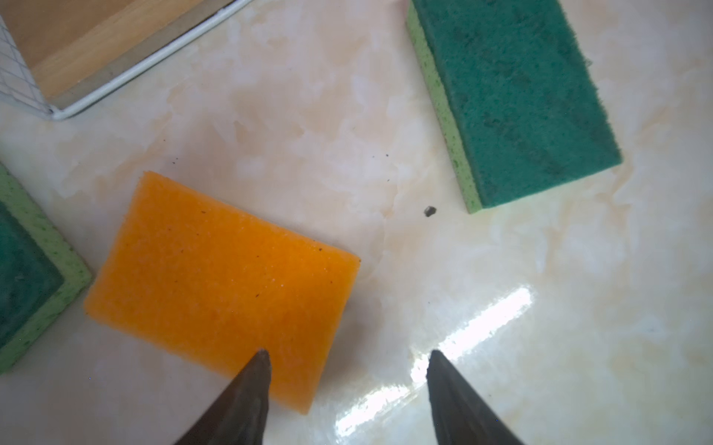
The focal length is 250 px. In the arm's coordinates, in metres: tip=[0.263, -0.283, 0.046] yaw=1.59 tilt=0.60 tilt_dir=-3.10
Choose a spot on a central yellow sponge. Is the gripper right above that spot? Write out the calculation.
Central yellow sponge: pixel (211, 283)
Spot straight below the gripper: (345, 333)
Error right in the image: about -0.064 m
Error up in the image: about 0.027 m
Image right, in the arm's axes = (cos(yaw), sin(yaw)) = (cos(1.59), sin(1.59)) = (-0.019, 1.000)
Image up, in the arm's axes = (-sin(yaw), cos(yaw)) = (-1.000, -0.019)
Move = error right * image right + error up * image up = -0.064 * (-0.019, 1.000) + 0.027 * (-1.000, -0.019) = (-0.026, -0.065) m
New position = tip + move = (0.263, -0.283) + (-0.026, -0.065) = (0.237, -0.348) m
Distance to move = sqrt((-0.026)^2 + (-0.065)^2) = 0.070 m
Lined up (within 0.02 m)? 0.070 >= 0.02, so no
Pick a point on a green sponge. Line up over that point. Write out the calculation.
Green sponge: pixel (521, 113)
Spot straight below the gripper: (345, 333)
Error right in the image: about 0.087 m
Error up in the image: about 0.103 m
Image right, in the arm's axes = (cos(yaw), sin(yaw)) = (cos(1.59), sin(1.59)) = (-0.019, 1.000)
Image up, in the arm's axes = (-sin(yaw), cos(yaw)) = (-1.000, -0.019)
Move = error right * image right + error up * image up = 0.087 * (-0.019, 1.000) + 0.103 * (-1.000, -0.019) = (-0.105, 0.085) m
New position = tip + move = (0.263, -0.283) + (-0.105, 0.085) = (0.158, -0.198) m
Distance to move = sqrt((-0.105)^2 + 0.085^2) = 0.135 m
Lined up already (within 0.02 m)? 0.135 >= 0.02, so no
